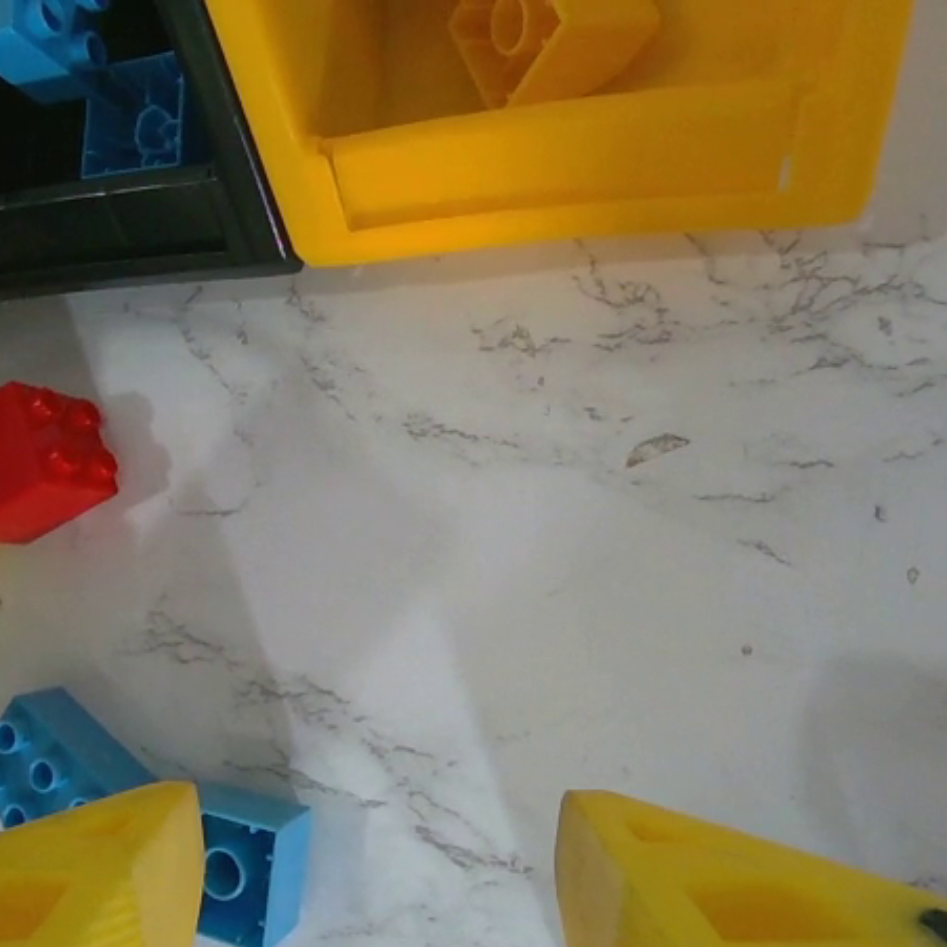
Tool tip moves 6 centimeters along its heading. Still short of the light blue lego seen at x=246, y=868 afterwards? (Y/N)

Y

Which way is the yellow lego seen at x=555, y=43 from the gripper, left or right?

right

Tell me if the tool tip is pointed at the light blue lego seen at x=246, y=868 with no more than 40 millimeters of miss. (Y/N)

N

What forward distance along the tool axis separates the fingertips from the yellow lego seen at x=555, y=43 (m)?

0.136

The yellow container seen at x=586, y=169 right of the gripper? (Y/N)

Y

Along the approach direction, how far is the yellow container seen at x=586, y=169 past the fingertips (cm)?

11.2

